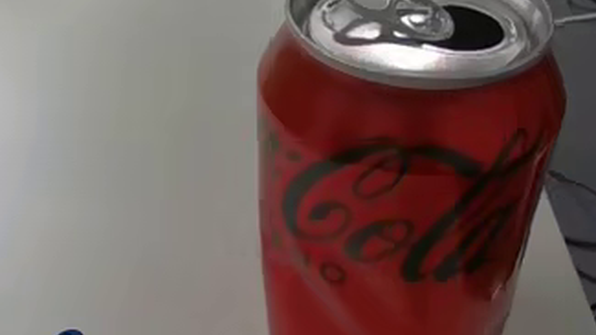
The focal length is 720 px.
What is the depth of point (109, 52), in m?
0.367
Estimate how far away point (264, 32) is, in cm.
39.0
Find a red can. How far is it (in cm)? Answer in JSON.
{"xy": [411, 202], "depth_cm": 13.7}
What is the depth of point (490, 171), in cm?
13.5
